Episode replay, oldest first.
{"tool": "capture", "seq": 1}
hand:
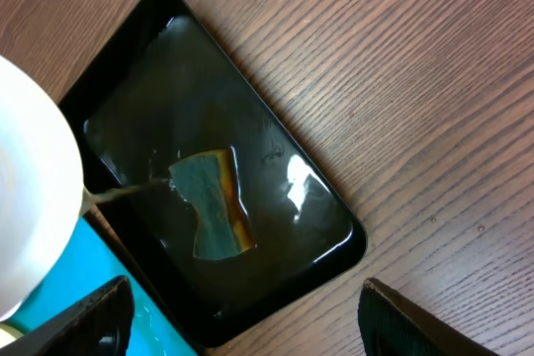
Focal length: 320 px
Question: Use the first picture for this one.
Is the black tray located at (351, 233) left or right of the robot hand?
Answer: right

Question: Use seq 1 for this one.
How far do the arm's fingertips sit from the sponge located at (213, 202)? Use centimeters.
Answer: 19.0

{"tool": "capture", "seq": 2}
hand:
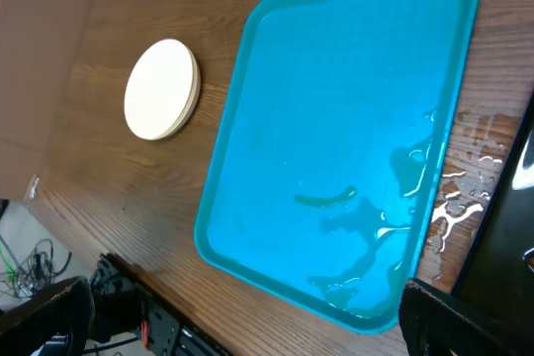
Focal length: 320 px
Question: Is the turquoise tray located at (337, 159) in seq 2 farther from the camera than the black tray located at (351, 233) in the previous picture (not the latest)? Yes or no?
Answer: yes

